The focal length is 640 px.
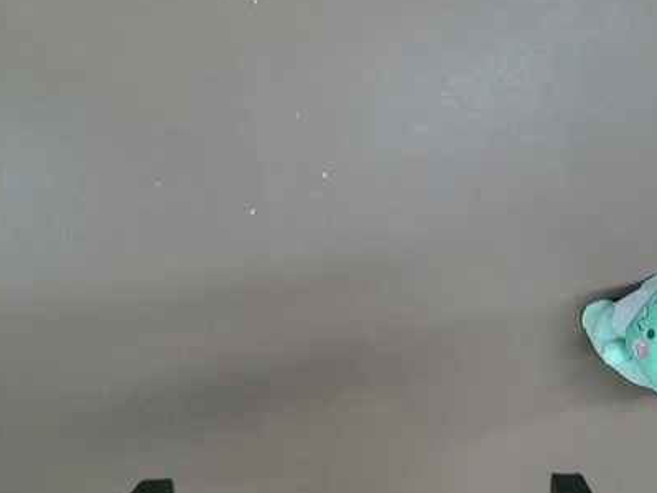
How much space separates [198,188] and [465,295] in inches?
11.35

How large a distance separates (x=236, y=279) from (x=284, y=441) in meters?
0.179

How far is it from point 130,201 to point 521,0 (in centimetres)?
43.1

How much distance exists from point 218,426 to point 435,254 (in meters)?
0.292

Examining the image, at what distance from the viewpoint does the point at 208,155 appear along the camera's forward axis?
651 mm

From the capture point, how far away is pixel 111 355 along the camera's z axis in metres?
0.690

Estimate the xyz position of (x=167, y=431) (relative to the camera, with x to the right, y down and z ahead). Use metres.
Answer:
(-0.169, 0.195, 0.694)

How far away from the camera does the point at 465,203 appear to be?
62.6cm

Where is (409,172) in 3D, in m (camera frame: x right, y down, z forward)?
(0.081, -0.073, 0.629)

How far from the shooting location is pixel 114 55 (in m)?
0.648

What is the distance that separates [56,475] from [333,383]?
318mm

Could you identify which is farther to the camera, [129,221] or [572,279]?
[129,221]

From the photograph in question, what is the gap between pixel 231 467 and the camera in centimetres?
69.1

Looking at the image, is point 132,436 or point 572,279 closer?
point 572,279

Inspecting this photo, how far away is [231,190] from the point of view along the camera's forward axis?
2.140 ft

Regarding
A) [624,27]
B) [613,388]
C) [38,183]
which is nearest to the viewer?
[624,27]

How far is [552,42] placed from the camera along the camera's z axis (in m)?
0.595

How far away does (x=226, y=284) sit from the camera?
0.666 meters

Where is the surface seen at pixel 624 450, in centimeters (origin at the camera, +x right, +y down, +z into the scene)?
(31.3, 21.7, 63.7)

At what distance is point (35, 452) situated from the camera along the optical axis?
71.5 cm

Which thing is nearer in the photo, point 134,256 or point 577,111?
point 577,111

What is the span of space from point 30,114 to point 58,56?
64 mm

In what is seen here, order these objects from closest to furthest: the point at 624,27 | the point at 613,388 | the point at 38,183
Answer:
the point at 624,27, the point at 613,388, the point at 38,183
